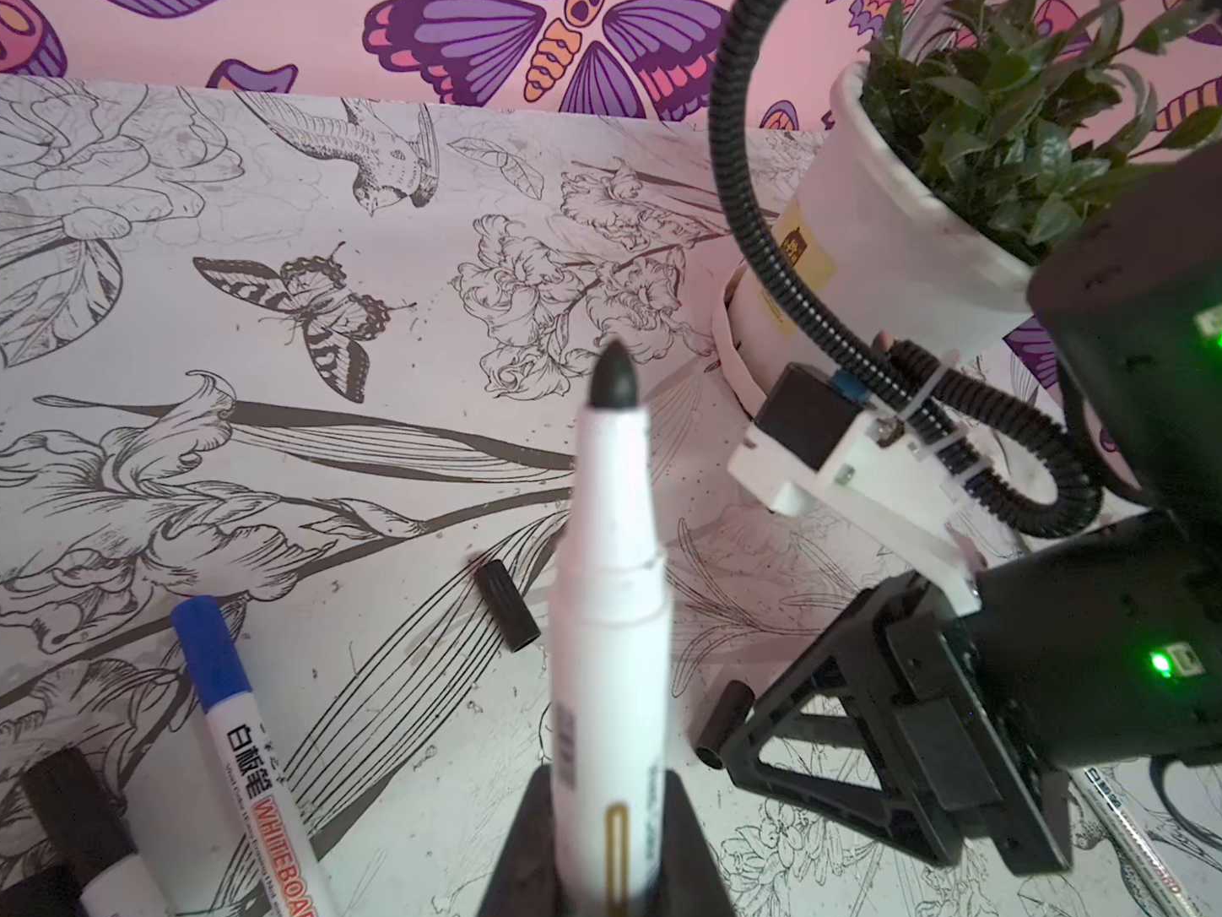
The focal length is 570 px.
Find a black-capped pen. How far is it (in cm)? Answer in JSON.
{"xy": [88, 843], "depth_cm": 15.3}
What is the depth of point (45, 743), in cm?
16.7
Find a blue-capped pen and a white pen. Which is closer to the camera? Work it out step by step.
Blue-capped pen: pixel (246, 773), depth ≈ 17.0 cm
White pen: pixel (607, 615), depth ≈ 5.6 cm
Compare the depths: 5.6 < 17.0
Closer to the camera: white pen
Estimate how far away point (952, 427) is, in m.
0.18
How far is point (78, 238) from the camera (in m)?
0.24
